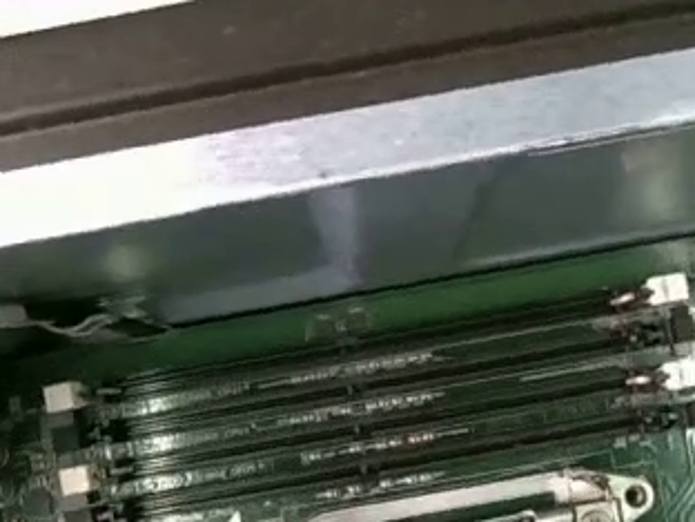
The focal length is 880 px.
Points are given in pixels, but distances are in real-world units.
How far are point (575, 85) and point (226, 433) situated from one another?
162 mm

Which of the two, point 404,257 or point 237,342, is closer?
point 404,257

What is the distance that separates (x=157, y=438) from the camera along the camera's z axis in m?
0.222

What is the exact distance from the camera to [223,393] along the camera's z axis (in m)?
0.224

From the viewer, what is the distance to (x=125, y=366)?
22.7 centimetres

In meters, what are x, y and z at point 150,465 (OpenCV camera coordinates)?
(-0.050, 0.052, 0.220)

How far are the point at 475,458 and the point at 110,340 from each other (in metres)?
0.099

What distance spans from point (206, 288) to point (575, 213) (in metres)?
0.082

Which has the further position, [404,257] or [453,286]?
[453,286]

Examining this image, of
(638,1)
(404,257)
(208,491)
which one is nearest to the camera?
(638,1)

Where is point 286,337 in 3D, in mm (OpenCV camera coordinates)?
(-16, 20, 226)

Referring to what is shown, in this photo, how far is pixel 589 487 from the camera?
21.7cm

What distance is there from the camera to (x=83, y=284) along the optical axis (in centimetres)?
17.9

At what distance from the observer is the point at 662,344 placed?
21.3 cm

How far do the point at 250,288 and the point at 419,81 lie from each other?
0.422 feet

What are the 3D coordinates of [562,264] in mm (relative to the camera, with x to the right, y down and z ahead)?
(55, 1, 226)

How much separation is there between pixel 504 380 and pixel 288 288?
6.0 cm

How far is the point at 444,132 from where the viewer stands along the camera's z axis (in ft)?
0.265

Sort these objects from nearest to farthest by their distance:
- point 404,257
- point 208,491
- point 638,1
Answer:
point 638,1 → point 404,257 → point 208,491

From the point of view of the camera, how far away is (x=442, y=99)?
0.081 meters

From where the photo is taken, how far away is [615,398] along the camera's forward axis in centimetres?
22.0

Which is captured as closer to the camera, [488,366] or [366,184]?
[366,184]

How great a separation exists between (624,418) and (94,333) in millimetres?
136
